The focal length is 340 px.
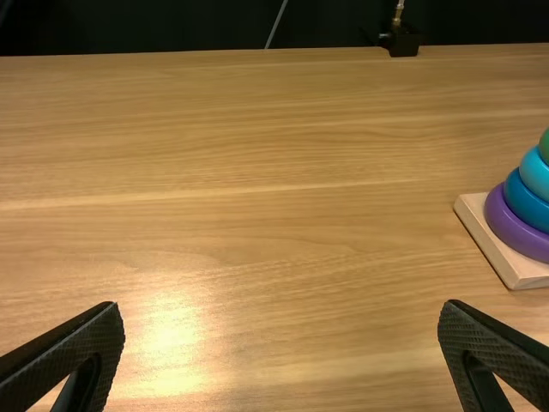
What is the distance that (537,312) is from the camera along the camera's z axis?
0.743 ft

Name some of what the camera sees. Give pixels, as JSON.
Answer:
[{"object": "purple ring", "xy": [513, 230]}]

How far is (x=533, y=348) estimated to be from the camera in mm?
61

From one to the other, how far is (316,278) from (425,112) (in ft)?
0.953

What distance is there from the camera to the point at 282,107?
42.2cm

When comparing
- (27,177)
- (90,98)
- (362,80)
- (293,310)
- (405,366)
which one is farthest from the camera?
(362,80)

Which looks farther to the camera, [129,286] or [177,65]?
[177,65]

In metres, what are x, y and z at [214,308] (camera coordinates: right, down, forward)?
(-0.043, 0.070, 0.226)

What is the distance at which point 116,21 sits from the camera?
544 millimetres

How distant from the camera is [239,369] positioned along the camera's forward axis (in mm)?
198

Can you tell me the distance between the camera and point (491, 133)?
0.386 m

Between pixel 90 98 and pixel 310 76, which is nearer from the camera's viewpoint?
pixel 90 98

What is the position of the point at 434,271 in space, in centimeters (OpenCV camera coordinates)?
(11.7, 5.0, 24.9)

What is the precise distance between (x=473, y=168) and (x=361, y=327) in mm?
221

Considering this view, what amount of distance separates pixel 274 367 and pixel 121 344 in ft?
0.452

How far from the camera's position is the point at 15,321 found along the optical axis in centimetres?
21.7

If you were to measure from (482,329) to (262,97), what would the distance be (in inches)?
16.20

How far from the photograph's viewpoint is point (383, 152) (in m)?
0.357
